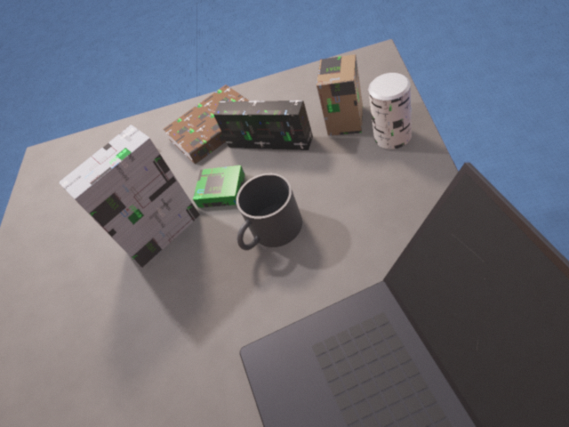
**Question:** Along the viewing direction, how far away is the spot at 155,87 (m)? No need to be exact. Number only.
**Answer:** 2.58

**Question:** For my depth test, please say which of the mug at pixel 266,202 and the spot at 414,260 is the farther object.
**Answer:** mug at pixel 266,202

**Question:** Note to self: check how much farther the box at pixel 265,124 is from the camera than the spot at 293,300. Answer in m. No need to be exact. Number only.
**Answer:** 0.15

**Question:** Check whether the spot at 412,300 lies at a greater depth than the can at pixel 391,110.
**Answer:** No.

**Question:** Depth reading at the spot at 357,220 (m)? No need to be exact. Number only.
**Answer:** 0.75

**Question:** Depth estimate for the spot at 289,53, please. Answer in m. No need to be exact. Number only.
**Answer:** 2.45

**Question:** Work out how far the spot at 116,237 is from the camera's viewpoint. Answer in m. No need to be exact. Number only.
**Answer:** 0.73

